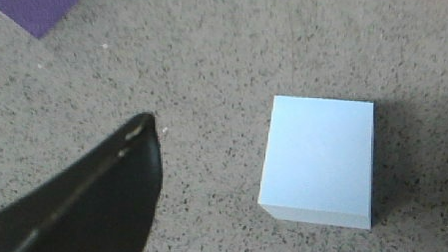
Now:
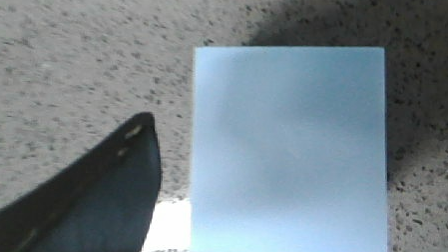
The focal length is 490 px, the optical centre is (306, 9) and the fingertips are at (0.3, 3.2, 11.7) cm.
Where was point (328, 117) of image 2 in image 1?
[342, 136]
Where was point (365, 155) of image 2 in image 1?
[361, 157]
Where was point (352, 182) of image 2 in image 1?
[353, 171]
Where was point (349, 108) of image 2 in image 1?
[353, 132]
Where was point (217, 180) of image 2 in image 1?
[277, 166]
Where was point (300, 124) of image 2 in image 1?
[326, 138]
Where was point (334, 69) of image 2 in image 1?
[346, 112]
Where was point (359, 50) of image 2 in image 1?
[359, 103]
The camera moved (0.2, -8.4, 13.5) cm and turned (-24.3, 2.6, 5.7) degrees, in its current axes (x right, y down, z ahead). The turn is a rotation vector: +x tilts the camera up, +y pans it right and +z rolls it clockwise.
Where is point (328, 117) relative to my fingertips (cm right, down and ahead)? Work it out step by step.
Same point in image 1: (342, 136)
Lens distortion: small
Corrected for the turn = (342, 136) rotated by (24.3, -2.6, -5.7) degrees = (321, -78)
Disparity in y = -78 - 117 = -195 px
Pixels from centre = -78 - 9 = -87 px
Depth = (focal length * move down - pixels from centre * move ahead) / disparity = (490 * (-8.4) - (-87) * 13.5) / (-195) = (-4116 - (-1174.5)) / (-195) = -2941.5 / (-195) = 15.1 cm
Right of the camera = (x - centre x) * depth / focal length = (328 - 306) * 15.1 / 490 = 0.7 cm
Down from the camera = (y - centre y) * depth / focal length = (117 - 9) * 15.1 / 490 = 3.3 cm
Offset = (right, down, depth) - fingertips = (0.7, 3.3, 15.1) - (0.3, 3.2, 11.7) = (0.4, 0.1, 3.4) cm
Is that point where the fingertips would close? no
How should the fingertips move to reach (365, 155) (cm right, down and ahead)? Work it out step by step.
Same point in image 1: (361, 157)
Lens distortion: small
Corrected for the turn = (361, 157) rotated by (24.3, -2.6, -5.7) degrees = (341, -60)
Disparity in y = -60 - 155 = -215 px
Pixels from centre = -60 - 9 = -69 px
Depth = (focal length * move down - pixels from centre * move ahead) / disparity = (490 * (-8.4) - (-69) * 13.5) / (-215) = (-4116 - (-931.5)) / (-215) = -3184.5 / (-215) = 14.8 cm
Right of the camera = (x - centre x) * depth / focal length = (365 - 306) * 14.8 / 490 = 1.8 cm
Down from the camera = (y - centre y) * depth / focal length = (155 - 9) * 14.8 / 490 = 4.4 cm
Offset = (right, down, depth) - fingertips = (1.8, 4.4, 14.8) - (0.3, 3.2, 11.7) = (1.5, 1.2, 3.1) cm
Is that point where the fingertips would close? no
